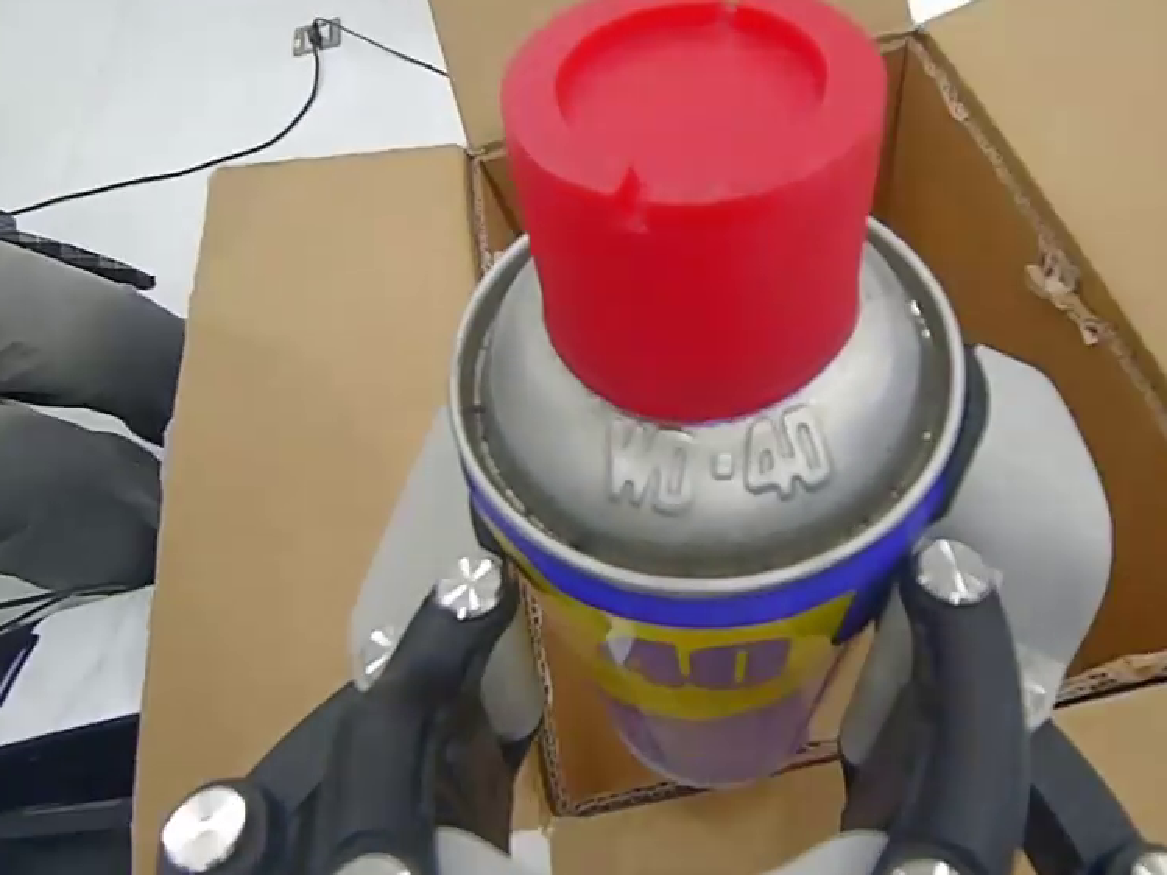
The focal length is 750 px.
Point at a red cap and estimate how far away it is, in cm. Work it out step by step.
Position in the image: (695, 140)
Opposite edges: (519, 199), (871, 199)
Span in pixels = 871 - 519 = 352 px
Actual span ≈ 3.3 cm
Distance from the camera = focal length · actual span / span in pixels = 750 · 3.3 / 352 = 7.0 cm
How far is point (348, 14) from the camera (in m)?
1.835
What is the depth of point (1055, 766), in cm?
8.2
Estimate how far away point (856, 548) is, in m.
0.081
